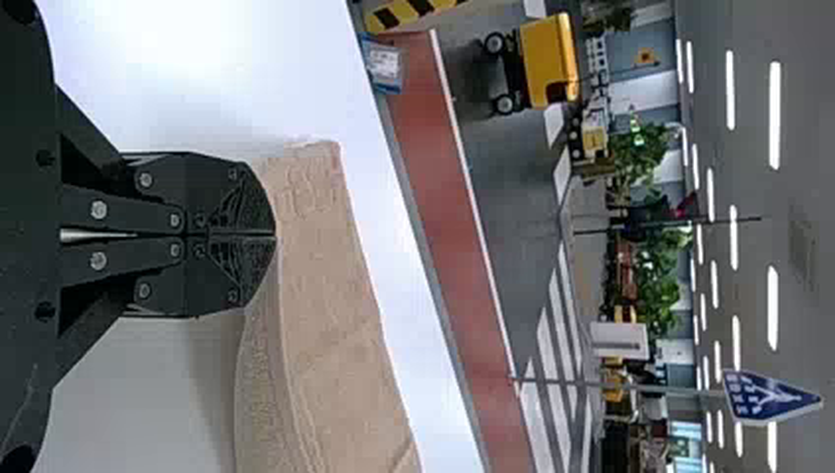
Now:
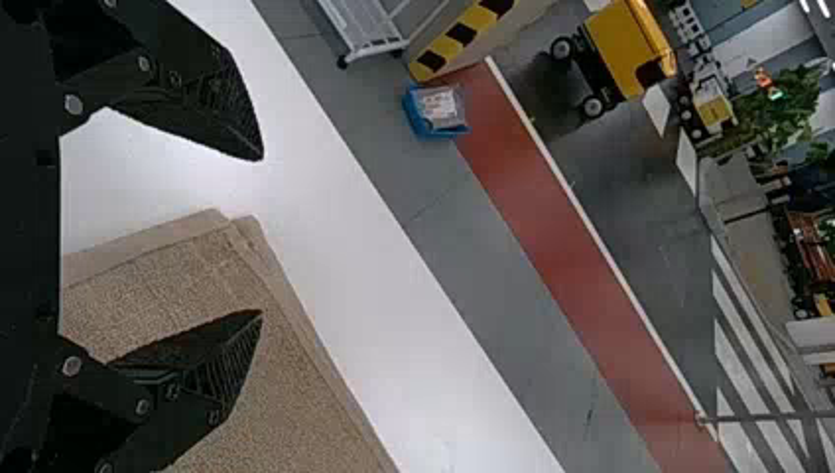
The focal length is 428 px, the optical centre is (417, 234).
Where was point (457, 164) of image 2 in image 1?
[384, 121]
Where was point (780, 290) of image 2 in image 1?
[595, 297]
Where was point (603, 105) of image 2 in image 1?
[513, 105]
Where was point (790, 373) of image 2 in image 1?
[582, 359]
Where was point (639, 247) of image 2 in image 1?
[506, 235]
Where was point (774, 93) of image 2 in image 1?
[638, 140]
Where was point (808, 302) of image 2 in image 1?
[610, 310]
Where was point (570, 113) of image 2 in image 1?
[485, 103]
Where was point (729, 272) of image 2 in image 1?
[565, 275]
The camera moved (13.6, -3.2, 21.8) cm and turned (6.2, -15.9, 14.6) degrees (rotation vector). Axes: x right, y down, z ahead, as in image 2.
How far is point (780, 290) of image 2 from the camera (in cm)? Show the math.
Match in image 1: (595, 297)
Lens distortion: small
Without the rotation = (595, 297) rotated by (-6.2, 15.9, -14.6) degrees = (781, 287)
Disparity in y = 287 - 290 = -3 px, too small to triangulate
Depth: about 762.6 cm
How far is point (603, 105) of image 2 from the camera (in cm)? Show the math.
Match in image 1: (513, 105)
Lens distortion: small
Without the rotation = (513, 105) rotated by (-6.2, 15.9, -14.6) degrees = (609, 107)
Disparity in x = 609 - 603 = 6 px, too small to triangulate
Depth: about 352.0 cm
